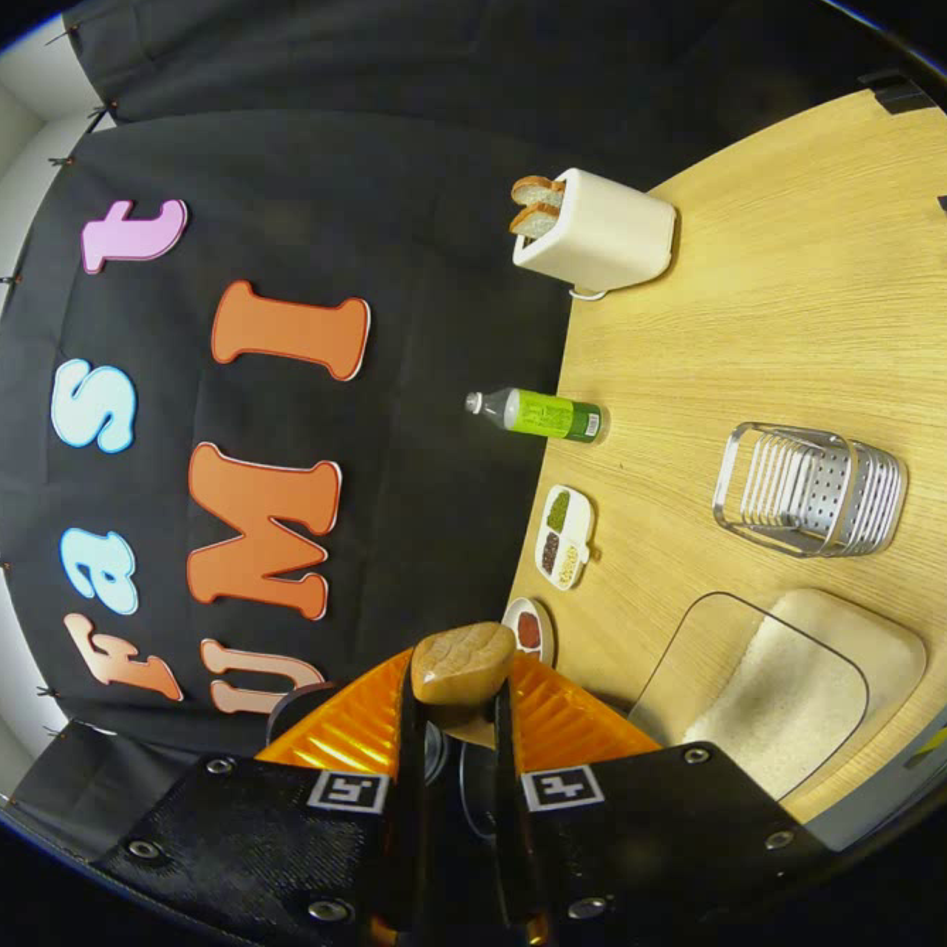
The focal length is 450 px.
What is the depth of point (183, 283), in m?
0.710
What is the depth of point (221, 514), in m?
0.791
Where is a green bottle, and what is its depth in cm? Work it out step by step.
Position in the image: (524, 411)
Edge pixels: (466, 401), (600, 424)
Span in pixels = √((600 − 466)² + (424 − 401)²) = 136 px
True span ≈ 19.0 cm
Depth = focal length × true span / span in pixels = 450 × 19.0 / 136 = 62.9 cm
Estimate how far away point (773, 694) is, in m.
0.231
